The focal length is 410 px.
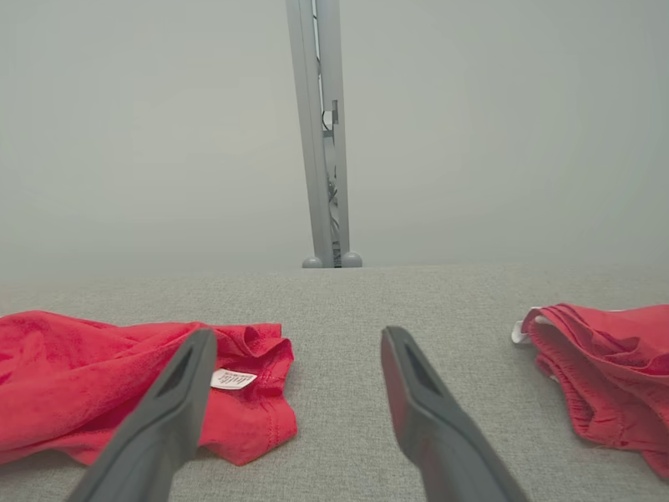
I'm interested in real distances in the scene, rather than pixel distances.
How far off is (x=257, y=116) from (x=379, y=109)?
194mm

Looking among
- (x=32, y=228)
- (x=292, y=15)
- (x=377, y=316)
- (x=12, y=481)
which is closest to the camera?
(x=12, y=481)

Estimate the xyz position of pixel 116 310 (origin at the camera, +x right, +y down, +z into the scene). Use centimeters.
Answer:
(-22.7, 6.0, 40.4)

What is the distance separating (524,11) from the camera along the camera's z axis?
61.7 cm

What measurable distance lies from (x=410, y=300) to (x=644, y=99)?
518 mm

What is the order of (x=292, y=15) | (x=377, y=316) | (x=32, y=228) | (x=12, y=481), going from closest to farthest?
(x=12, y=481) → (x=377, y=316) → (x=292, y=15) → (x=32, y=228)

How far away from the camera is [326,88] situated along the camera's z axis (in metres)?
0.68

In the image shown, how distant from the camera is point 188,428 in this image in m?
0.08

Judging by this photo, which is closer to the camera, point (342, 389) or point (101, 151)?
point (342, 389)

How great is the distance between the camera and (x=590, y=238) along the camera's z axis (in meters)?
0.74

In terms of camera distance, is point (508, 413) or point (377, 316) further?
point (377, 316)

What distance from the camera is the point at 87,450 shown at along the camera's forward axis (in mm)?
221

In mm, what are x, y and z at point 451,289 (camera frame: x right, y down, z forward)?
(112, 38, 412)

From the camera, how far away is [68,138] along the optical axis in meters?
0.71

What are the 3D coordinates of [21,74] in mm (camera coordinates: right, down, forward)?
(-528, -300, 674)

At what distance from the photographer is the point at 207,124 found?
2.280 feet

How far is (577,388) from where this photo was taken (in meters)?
0.26

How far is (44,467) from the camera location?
231mm

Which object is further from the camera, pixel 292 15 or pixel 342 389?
pixel 292 15

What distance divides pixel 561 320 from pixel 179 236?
0.68m

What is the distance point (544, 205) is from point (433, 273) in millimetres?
377

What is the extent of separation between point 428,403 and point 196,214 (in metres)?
0.74

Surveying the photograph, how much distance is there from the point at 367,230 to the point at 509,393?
0.51m
